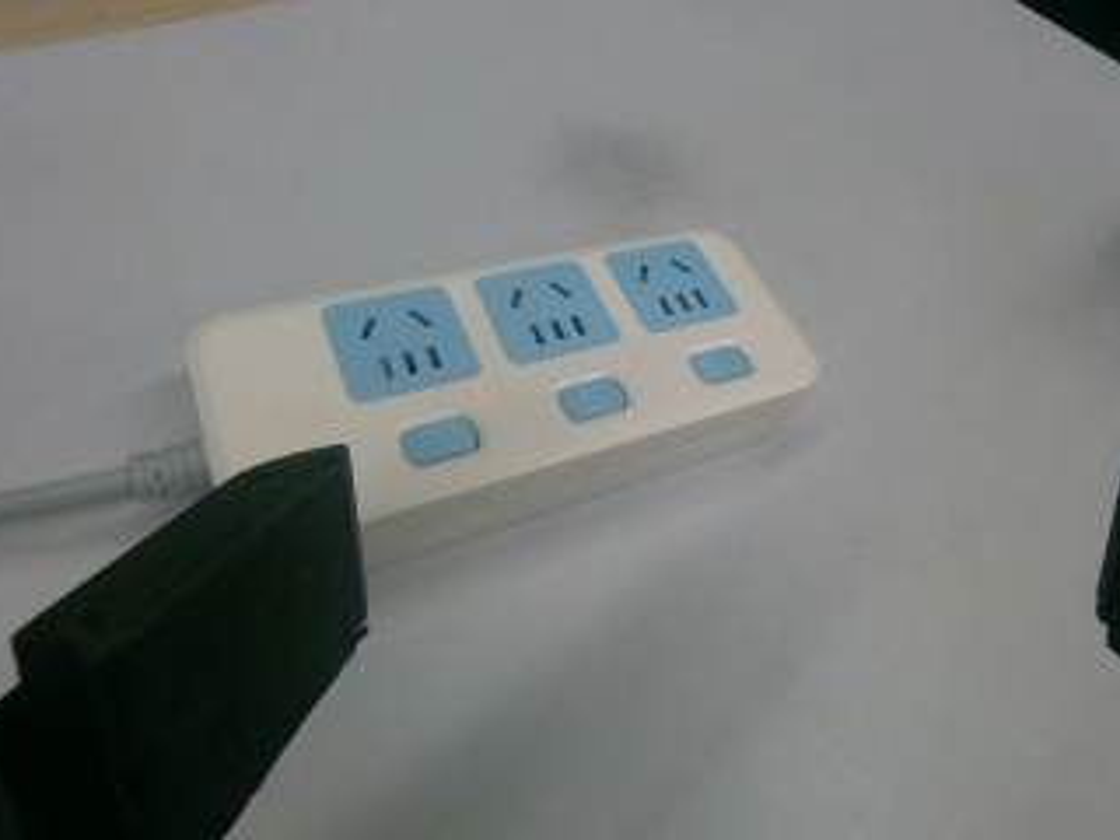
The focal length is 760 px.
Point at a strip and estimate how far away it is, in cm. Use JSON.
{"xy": [519, 372], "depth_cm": 20.6}
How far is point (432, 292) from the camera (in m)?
0.215
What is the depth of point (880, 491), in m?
0.251
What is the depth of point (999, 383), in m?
0.294
